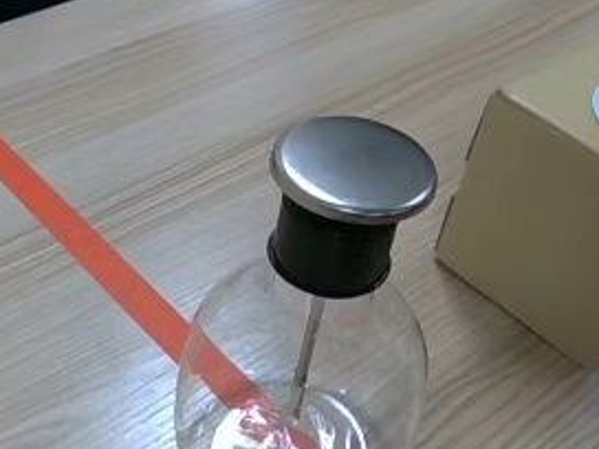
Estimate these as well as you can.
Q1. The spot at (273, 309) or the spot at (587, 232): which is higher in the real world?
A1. the spot at (273, 309)

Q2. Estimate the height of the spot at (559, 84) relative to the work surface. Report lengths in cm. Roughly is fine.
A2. ~10 cm

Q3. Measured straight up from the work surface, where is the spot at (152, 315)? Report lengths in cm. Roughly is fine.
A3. ~0 cm

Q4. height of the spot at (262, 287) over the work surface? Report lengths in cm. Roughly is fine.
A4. ~10 cm

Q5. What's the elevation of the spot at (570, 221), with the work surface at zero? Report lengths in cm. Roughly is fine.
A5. ~7 cm

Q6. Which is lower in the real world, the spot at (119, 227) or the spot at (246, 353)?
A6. the spot at (119, 227)

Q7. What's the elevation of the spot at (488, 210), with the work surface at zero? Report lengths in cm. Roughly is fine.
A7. ~5 cm

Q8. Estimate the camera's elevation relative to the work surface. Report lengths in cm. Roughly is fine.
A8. ~31 cm

